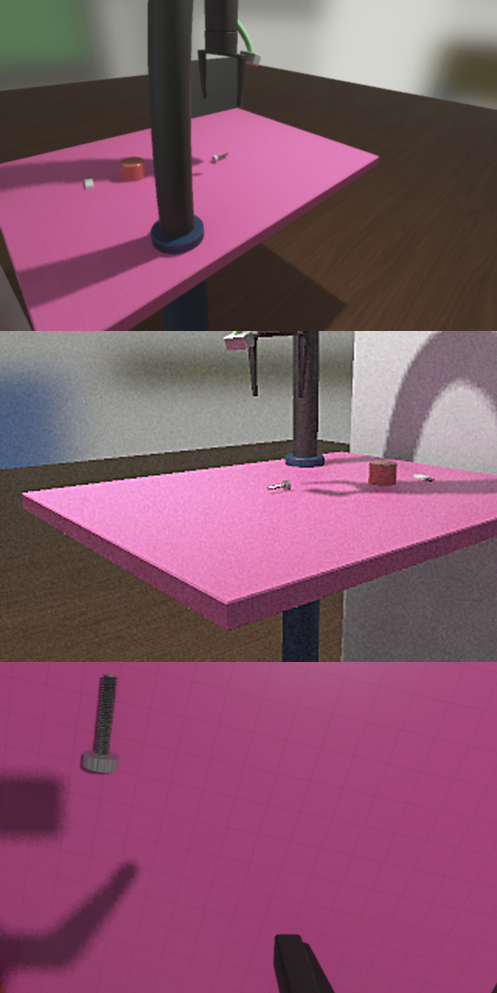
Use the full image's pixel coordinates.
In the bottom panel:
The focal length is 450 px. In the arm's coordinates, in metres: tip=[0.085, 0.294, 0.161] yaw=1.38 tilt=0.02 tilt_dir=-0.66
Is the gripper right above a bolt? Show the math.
Bolt: pixel (102, 752)
Where the gripper would land: (150, 763)
Offset right in the image: about -0.023 m
Offset up in the image: about 0.010 m
Image right, in the arm's axes = (cos(yaw), sin(yaw)) = (cos(1.38), sin(1.38)) = (0.190, 0.982)
Image up, in the arm's axes = (-sin(yaw), cos(yaw)) = (-0.982, 0.190)
Move = offset right * image right + offset up * image up = -0.023 * (0.190, 0.982) + 0.010 * (-0.982, 0.190) = (-0.014, -0.021) m
Target = tip + move = (0.085, 0.294) + (-0.014, -0.021) = (0.071, 0.273) m
Distance to move = sqrt((-0.014)^2 + (-0.021)^2) = 0.025 m
Lined up (within 0.02 m)? 0.025 >= 0.02, so no
